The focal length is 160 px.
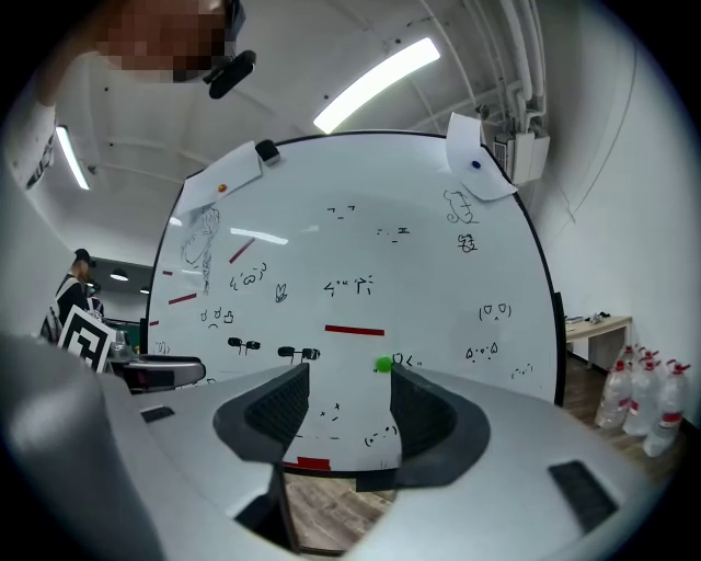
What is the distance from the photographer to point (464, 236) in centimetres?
31.9

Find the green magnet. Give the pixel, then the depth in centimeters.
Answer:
[381, 365], 26.5 centimeters

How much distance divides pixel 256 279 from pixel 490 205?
60.1cm

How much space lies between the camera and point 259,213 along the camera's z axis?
36.0cm

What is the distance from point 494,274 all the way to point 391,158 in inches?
15.53

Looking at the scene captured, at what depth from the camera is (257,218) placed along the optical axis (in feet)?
1.167

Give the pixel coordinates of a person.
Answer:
(76, 288)

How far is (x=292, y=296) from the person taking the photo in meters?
0.304

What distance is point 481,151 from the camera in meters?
0.395

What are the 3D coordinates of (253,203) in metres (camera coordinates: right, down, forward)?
(-0.251, -0.204, 0.370)

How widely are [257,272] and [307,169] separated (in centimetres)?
30.3

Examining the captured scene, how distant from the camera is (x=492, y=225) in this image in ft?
1.064

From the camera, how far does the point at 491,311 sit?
27.5 cm

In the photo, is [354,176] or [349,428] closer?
[349,428]

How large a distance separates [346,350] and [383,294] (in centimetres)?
11.9

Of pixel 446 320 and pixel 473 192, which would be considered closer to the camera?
pixel 446 320

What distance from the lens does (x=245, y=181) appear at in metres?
0.389

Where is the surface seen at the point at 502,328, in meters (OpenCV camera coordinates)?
(0.314, 0.096, 0.264)

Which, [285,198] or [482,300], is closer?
[482,300]
